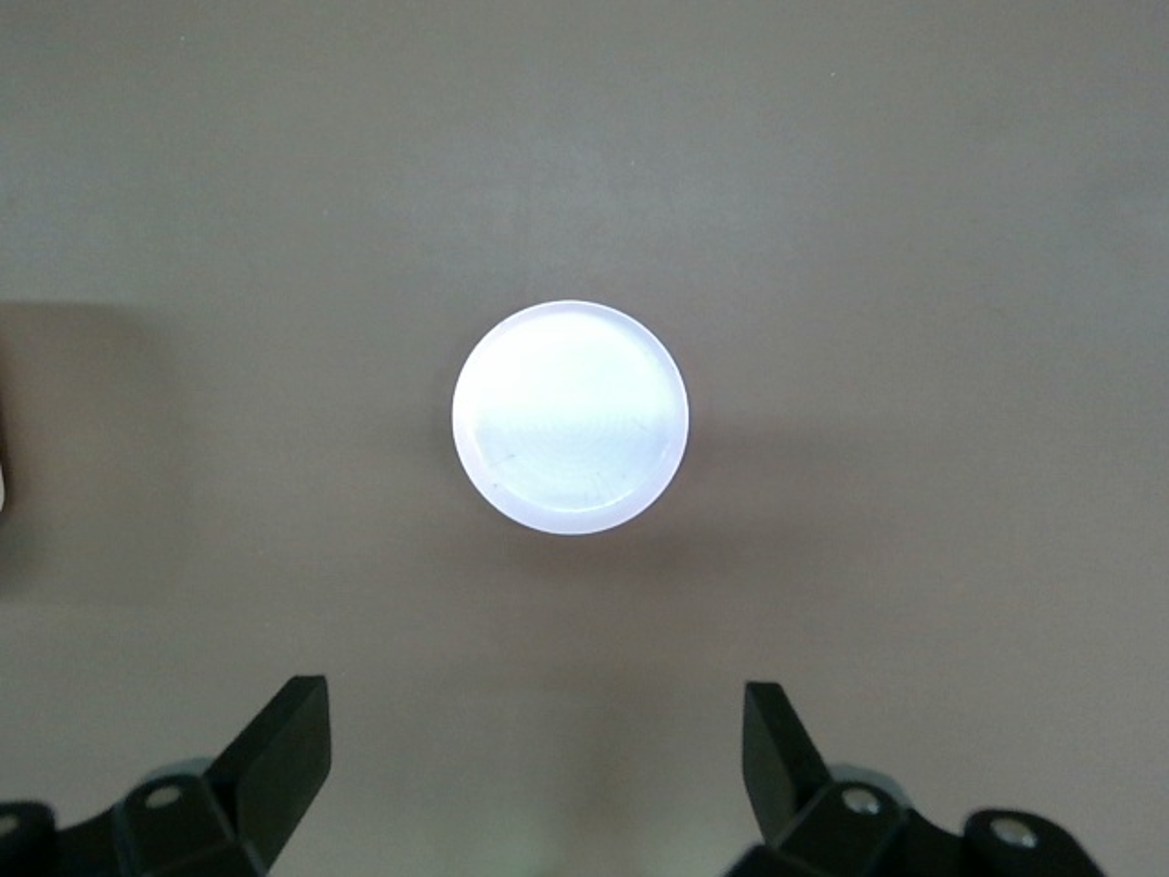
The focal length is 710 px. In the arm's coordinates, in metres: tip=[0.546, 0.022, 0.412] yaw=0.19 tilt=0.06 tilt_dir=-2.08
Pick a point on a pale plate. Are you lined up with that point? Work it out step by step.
Pale plate: pixel (570, 419)
Where the gripper would land: (588, 435)
Gap right in the image ≈ -0.015 m
Gap up in the image ≈ 0.013 m
Image right, in the arm's axes = (cos(yaw), sin(yaw)) = (cos(0.19), sin(0.19)) = (0.982, 0.189)
Image up, in the arm's axes = (-sin(yaw), cos(yaw)) = (-0.189, 0.982)
Move = gap right * image right + gap up * image up = -0.015 * (0.982, 0.189) + 0.013 * (-0.189, 0.982) = (-0.017, 0.010) m
Target = tip + move = (0.546, 0.022) + (-0.017, 0.010) = (0.529, 0.032) m
Length of the move = sqrt((-0.017)^2 + 0.010^2) = 0.01972 m
Lined up (within 0.02 m)? 0.01972 < 0.02, so yes
